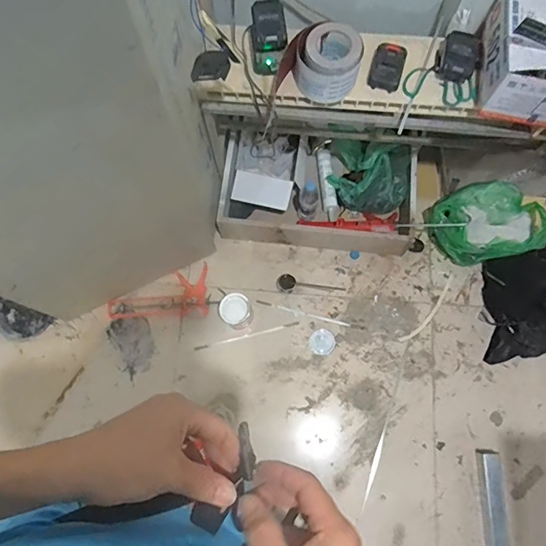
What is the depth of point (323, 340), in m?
1.423
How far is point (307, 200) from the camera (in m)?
1.391
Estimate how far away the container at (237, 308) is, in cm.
141.8
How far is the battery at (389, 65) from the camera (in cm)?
108.3
